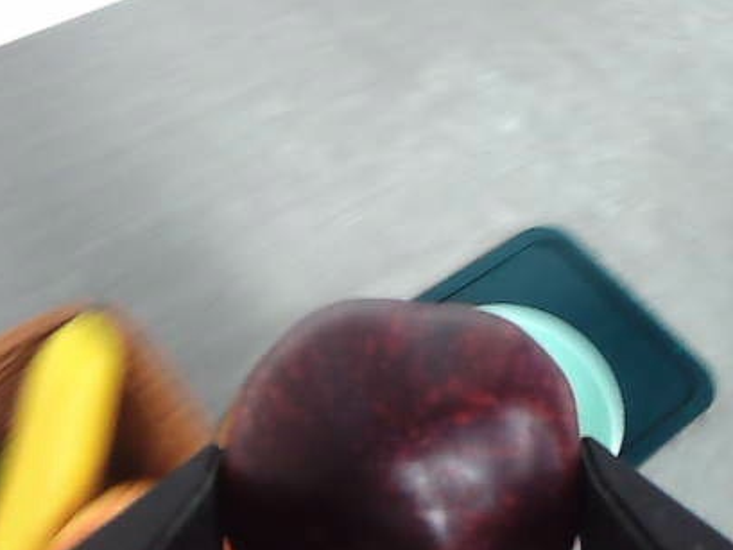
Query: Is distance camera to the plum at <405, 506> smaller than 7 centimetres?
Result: no
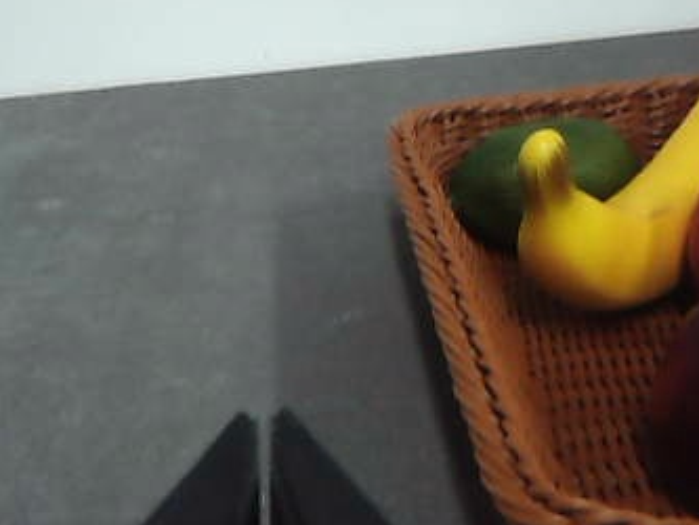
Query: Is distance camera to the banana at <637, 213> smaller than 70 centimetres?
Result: yes
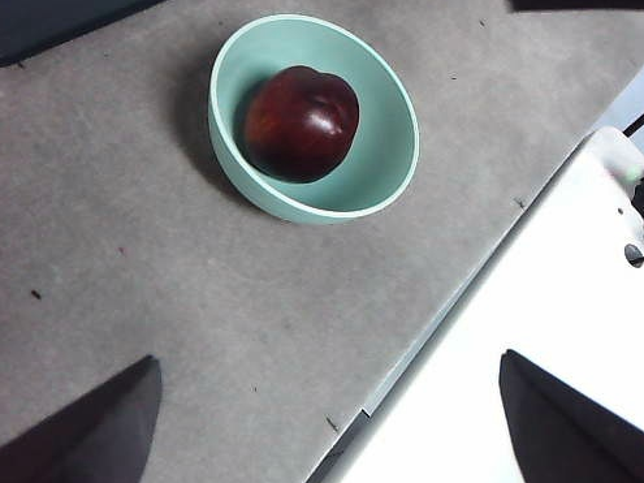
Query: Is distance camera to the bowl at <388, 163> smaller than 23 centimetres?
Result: no
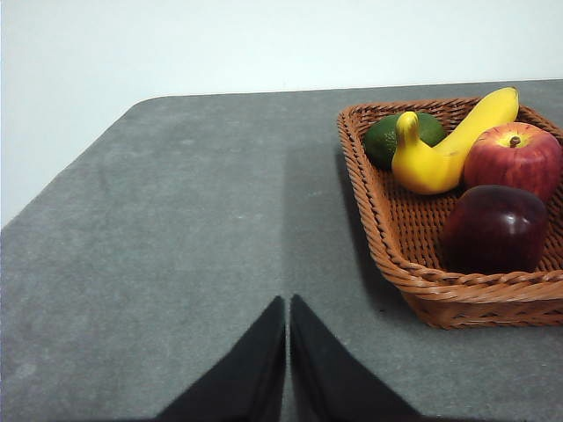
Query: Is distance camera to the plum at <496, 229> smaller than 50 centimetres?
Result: yes
